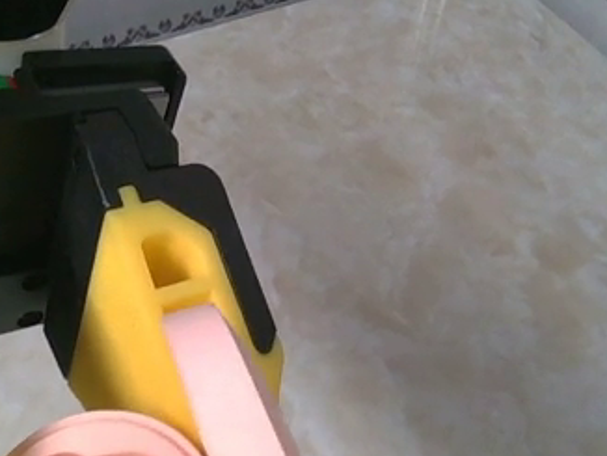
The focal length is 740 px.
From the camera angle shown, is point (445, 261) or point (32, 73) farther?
point (445, 261)

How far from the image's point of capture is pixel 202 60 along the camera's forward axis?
0.657 meters

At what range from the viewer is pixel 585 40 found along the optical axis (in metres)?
0.722

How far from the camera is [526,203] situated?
0.579 meters

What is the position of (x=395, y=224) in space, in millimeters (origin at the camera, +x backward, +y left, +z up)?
(-555, -69, 3)

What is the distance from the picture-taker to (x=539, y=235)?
1.839 feet

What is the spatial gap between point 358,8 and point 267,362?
0.641 metres

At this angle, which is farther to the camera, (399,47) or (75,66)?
(399,47)

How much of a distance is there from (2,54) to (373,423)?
0.361 metres

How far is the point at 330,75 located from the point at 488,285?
245 mm

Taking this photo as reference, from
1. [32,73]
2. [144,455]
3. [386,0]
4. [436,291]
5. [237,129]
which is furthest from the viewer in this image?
[386,0]

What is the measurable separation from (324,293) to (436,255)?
0.090 meters

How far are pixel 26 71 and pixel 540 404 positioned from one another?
0.415 m

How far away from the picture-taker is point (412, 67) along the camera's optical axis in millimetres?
673

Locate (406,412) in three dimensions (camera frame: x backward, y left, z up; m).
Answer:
(-0.459, -0.064, -0.116)

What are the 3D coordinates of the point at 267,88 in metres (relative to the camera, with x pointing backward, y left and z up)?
(-0.640, 0.032, 0.121)

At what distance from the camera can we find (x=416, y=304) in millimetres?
512

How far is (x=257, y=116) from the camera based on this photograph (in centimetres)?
61.7

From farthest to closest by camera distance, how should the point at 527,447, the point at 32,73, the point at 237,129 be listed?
the point at 237,129 > the point at 527,447 > the point at 32,73

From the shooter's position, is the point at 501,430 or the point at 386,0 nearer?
the point at 501,430

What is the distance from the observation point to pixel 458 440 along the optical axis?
17.72 inches

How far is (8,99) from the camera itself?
132 mm

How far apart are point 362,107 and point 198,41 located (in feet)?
0.543
